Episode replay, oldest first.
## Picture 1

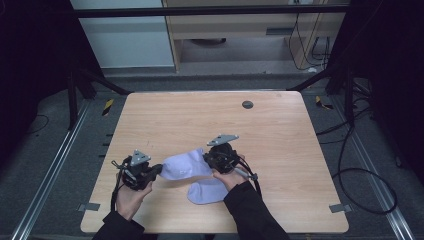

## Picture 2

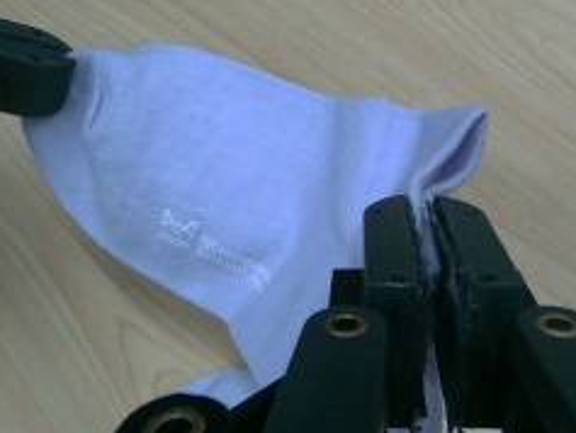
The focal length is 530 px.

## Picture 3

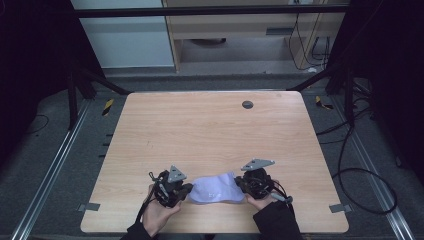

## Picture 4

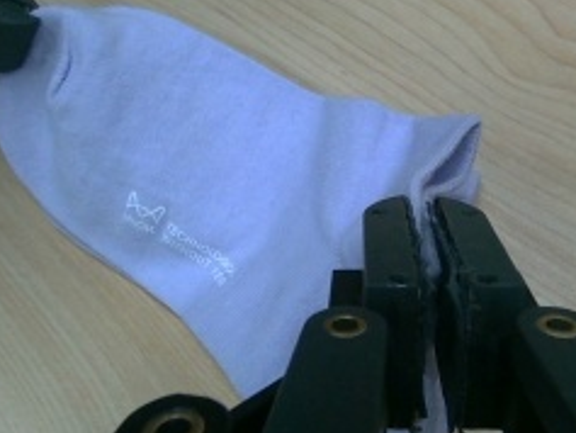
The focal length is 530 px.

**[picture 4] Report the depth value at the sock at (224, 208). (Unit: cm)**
17.1 cm

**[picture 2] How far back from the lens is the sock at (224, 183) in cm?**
17.5 cm

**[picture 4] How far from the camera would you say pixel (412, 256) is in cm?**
8.3 cm

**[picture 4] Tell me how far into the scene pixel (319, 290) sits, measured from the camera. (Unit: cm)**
14.4 cm

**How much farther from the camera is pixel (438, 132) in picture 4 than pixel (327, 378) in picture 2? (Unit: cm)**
7.0 cm

